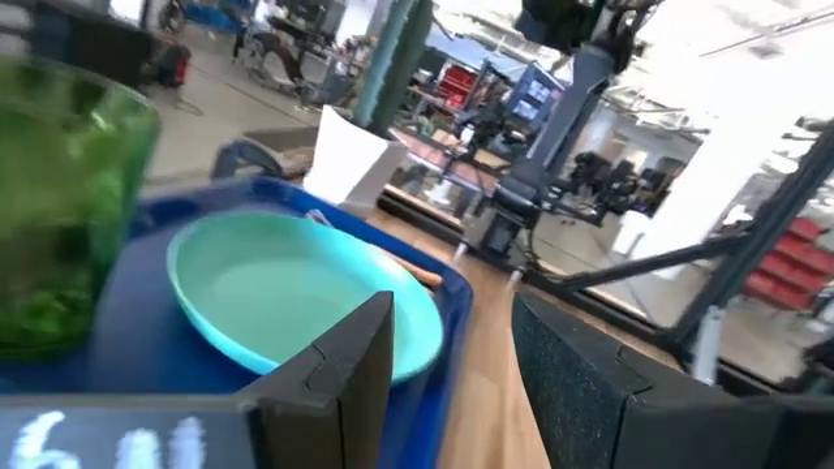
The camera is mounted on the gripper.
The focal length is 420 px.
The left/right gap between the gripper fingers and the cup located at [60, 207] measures 8 inches left.
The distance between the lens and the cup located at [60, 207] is 9 inches.
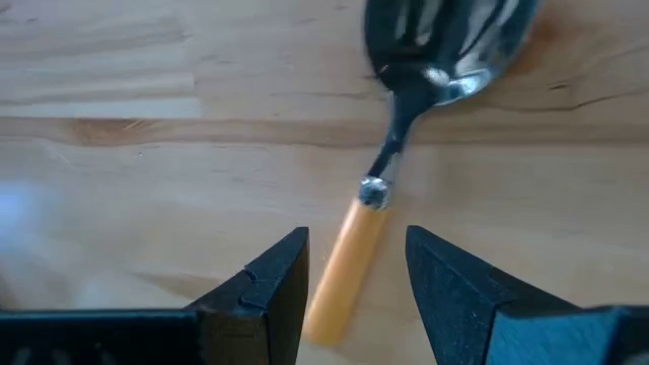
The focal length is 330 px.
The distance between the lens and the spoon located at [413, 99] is 4 inches.
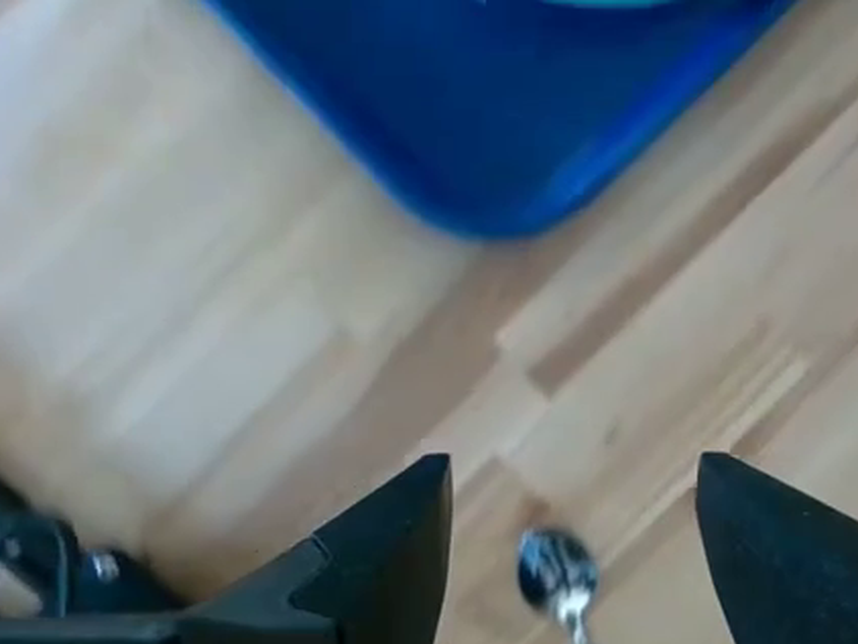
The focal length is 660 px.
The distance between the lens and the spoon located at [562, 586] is 14 inches.
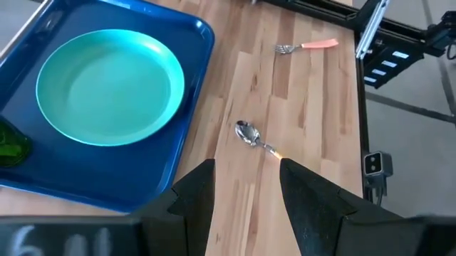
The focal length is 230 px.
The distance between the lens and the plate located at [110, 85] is 18 inches.
